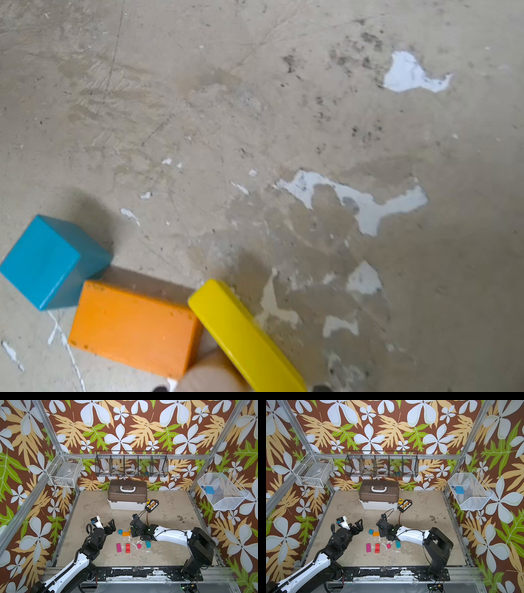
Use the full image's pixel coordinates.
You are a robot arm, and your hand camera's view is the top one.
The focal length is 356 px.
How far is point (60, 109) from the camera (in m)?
0.20
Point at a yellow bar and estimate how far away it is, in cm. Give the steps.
Pixel: (246, 349)
Edges: (234, 364), (269, 336)
Size in pixels = sqrt((269 - 234)**2 + (364 - 336)**2) = 45 px
Actual size ~ 1.7 cm
Distance from the camera = focal length * actual size / size in pixels = 356 * 1.7 / 45 = 13.4 cm
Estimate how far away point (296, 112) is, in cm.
18.1
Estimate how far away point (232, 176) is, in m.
0.18
